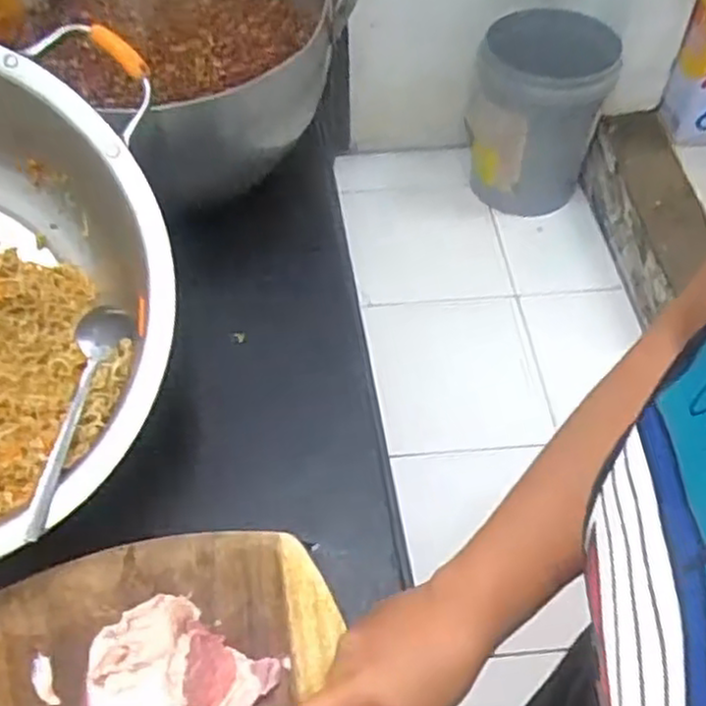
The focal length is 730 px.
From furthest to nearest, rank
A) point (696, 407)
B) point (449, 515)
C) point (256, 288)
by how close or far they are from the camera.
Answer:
point (449, 515), point (256, 288), point (696, 407)

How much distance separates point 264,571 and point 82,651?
133 mm

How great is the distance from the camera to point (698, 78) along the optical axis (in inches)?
61.89

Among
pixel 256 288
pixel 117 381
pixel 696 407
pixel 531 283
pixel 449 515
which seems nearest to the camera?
pixel 696 407

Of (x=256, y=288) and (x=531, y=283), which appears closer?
(x=256, y=288)

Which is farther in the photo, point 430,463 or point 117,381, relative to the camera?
point 430,463

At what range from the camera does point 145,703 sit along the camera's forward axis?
17.13 inches

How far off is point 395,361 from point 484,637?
1.195 meters

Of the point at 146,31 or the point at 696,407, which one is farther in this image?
the point at 146,31

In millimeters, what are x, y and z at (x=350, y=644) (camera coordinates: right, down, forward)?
(-2, 170, 415)

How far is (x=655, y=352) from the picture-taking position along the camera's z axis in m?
0.374

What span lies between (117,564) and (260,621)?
0.379 feet

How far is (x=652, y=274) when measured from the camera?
1549 millimetres

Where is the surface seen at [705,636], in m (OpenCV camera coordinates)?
(0.097, 0.078, 0.198)

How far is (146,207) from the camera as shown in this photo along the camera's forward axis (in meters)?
0.523

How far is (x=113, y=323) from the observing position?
0.567m

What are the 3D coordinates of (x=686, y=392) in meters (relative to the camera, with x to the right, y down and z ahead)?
(0.112, 0.013, 0.246)

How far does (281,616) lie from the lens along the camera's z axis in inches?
19.53

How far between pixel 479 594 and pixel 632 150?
1528 mm

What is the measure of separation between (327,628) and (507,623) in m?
0.150

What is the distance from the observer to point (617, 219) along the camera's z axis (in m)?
1.788

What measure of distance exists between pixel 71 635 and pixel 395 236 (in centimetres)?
144.1

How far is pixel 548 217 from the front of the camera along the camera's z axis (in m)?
1.864
